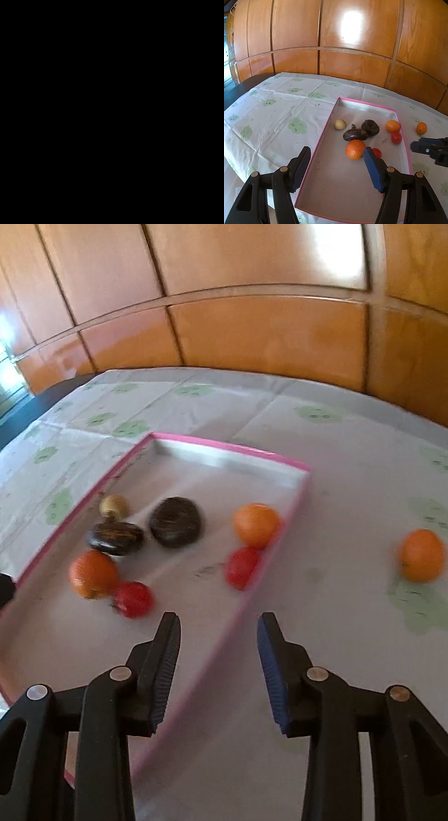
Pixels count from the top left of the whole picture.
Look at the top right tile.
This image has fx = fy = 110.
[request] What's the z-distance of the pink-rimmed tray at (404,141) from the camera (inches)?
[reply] 8.2
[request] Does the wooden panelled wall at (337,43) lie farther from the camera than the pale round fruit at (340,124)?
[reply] yes
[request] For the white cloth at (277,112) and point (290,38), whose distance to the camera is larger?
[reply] point (290,38)
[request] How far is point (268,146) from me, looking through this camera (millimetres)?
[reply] 203
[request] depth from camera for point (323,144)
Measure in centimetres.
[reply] 21.9
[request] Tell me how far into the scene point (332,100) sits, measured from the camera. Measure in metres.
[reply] 0.364
